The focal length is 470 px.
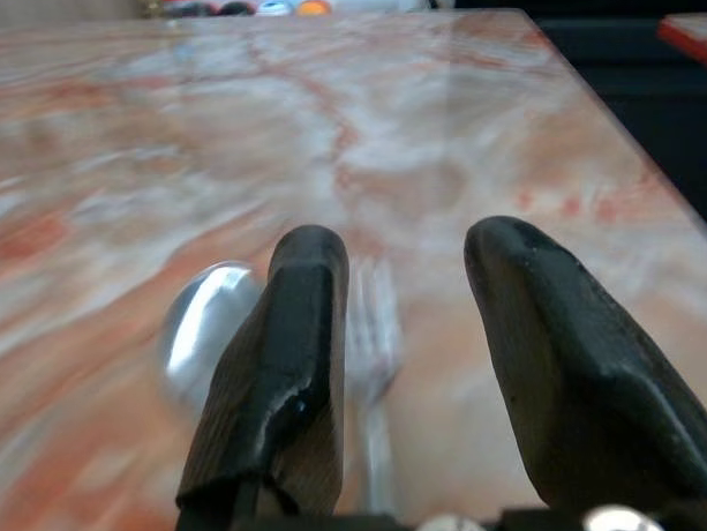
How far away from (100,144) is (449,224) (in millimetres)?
260

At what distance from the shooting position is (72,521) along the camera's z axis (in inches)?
4.80

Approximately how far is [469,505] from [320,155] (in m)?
0.229

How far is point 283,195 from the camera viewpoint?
0.257 metres

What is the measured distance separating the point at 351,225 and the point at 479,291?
0.130 metres

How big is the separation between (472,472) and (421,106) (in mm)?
302

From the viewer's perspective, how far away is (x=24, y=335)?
0.179 metres

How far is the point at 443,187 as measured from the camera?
0.255m

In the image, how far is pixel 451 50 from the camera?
1.676 feet

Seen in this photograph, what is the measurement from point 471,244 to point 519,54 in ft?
1.487

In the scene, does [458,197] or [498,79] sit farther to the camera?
[498,79]

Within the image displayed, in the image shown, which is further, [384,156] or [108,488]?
[384,156]

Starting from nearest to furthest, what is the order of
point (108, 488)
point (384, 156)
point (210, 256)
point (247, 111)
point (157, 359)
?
point (108, 488)
point (157, 359)
point (210, 256)
point (384, 156)
point (247, 111)

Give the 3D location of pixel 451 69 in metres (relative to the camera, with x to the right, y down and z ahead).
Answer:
(0.095, -0.190, 0.447)

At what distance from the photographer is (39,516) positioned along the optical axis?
0.405ft

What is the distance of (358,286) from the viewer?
0.188 metres

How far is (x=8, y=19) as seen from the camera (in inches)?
33.89

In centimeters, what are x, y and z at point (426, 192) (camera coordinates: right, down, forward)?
(3.9, -4.0, 25.1)

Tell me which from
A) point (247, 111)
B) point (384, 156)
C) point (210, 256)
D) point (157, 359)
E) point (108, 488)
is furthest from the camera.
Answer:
point (247, 111)

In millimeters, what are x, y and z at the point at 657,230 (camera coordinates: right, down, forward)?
(143, -17, 215)

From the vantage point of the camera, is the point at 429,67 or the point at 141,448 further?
the point at 429,67

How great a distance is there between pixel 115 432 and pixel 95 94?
0.402m

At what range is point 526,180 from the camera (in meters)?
0.257
